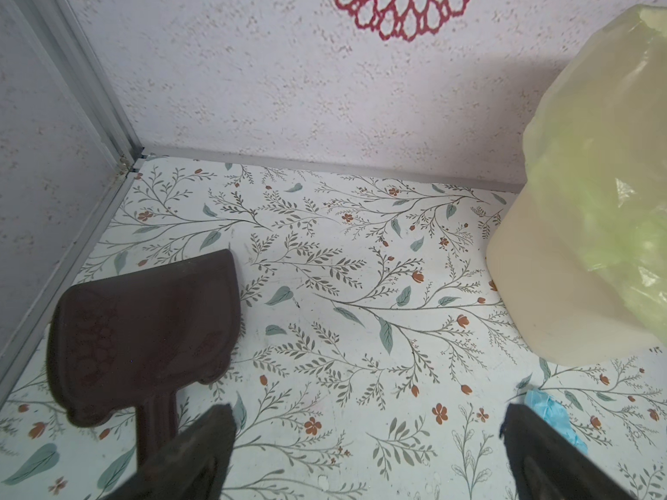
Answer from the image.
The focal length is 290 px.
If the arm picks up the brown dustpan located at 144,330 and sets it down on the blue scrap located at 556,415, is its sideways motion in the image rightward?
Yes
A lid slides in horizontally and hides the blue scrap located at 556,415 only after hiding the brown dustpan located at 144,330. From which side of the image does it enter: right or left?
Left
